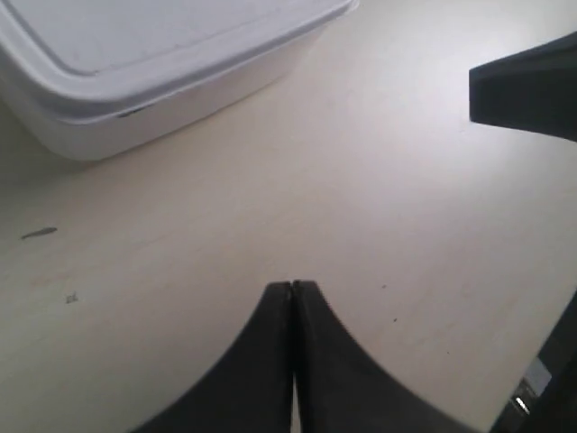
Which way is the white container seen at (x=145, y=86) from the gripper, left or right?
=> left
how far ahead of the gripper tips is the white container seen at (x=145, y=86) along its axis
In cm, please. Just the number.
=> 6.3
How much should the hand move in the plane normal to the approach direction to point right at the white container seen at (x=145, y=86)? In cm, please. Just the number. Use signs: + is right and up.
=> (-5.2, 5.3)
